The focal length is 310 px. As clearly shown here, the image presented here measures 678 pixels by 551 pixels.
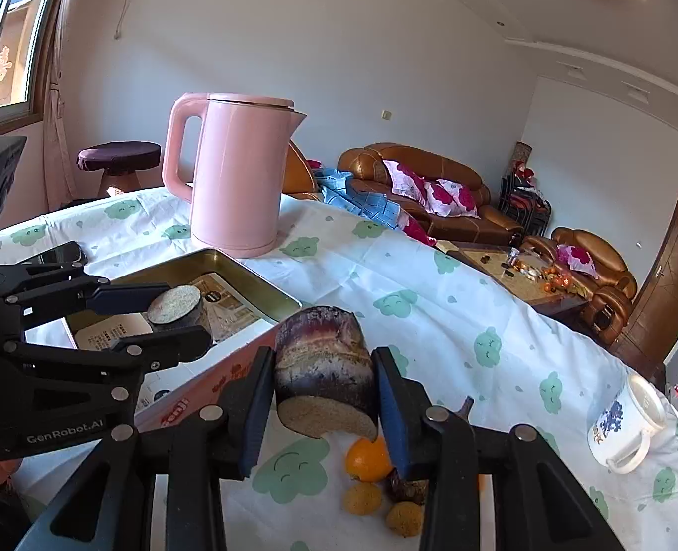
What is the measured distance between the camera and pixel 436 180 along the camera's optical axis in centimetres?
285.2

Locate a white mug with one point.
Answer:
(626,423)

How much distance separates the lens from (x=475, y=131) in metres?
3.25

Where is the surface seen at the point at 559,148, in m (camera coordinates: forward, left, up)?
(3.183, -3.134, 1.758)

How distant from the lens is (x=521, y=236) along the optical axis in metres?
3.10

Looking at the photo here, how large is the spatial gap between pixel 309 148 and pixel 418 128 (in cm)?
124.8

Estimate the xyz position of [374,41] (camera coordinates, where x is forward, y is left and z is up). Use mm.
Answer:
(2188, -362, 2142)

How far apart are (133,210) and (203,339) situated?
0.41 m

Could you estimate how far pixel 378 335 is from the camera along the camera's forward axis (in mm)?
355

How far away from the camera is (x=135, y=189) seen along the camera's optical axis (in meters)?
1.64

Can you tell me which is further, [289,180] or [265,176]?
[289,180]

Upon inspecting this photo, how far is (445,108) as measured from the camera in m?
2.89

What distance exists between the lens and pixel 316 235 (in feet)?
1.61

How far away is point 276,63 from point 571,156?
3.84 meters

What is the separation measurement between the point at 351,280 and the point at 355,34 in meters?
2.70

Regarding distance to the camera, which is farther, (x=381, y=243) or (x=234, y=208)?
(x=381, y=243)

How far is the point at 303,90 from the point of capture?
2.23 metres

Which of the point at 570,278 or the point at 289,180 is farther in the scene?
the point at 570,278
